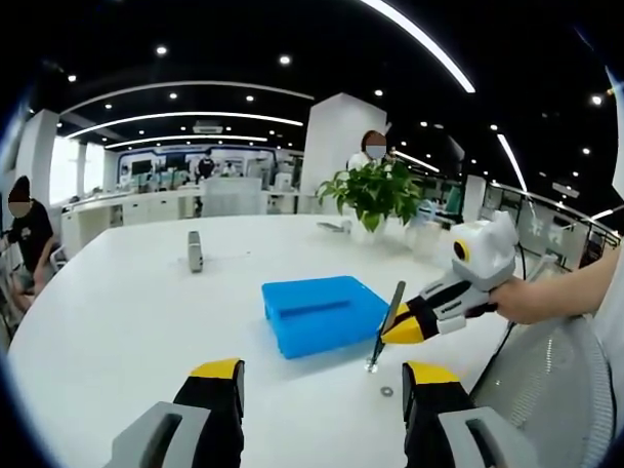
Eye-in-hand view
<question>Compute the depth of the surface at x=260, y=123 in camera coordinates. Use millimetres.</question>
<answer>4623 millimetres</answer>
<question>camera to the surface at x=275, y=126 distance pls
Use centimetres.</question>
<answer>473.2 centimetres</answer>
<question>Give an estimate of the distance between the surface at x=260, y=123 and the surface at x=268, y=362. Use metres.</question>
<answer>5.353 metres</answer>
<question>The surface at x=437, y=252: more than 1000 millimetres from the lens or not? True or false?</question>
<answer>false</answer>
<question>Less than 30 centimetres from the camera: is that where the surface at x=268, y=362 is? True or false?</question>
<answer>true</answer>
